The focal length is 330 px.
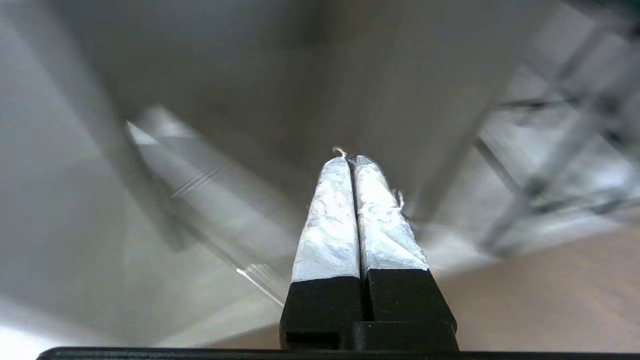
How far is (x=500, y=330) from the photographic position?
2.376 feet

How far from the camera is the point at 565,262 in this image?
83.4 centimetres

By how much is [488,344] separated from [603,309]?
12.48 inches

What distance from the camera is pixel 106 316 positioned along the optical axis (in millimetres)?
600

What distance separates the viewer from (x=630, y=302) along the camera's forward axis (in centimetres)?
78.6

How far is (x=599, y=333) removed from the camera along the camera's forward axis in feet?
2.416

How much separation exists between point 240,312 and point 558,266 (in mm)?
798

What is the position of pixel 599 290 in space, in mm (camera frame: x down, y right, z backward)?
(268, 697, -797)

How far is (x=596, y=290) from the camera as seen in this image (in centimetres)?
79.7

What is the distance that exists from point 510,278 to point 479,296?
10.5 centimetres

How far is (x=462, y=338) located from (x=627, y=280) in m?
0.484

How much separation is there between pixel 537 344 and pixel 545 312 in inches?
3.11

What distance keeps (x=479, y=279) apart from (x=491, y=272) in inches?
1.70

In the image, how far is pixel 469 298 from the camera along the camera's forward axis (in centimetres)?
76.3

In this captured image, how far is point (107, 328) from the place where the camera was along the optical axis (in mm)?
597

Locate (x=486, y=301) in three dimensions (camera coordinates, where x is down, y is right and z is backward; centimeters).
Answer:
(28.1, 39.4, -76.1)

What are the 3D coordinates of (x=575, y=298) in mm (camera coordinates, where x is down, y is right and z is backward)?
(281, 623, -781)

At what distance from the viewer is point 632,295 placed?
79.7 centimetres
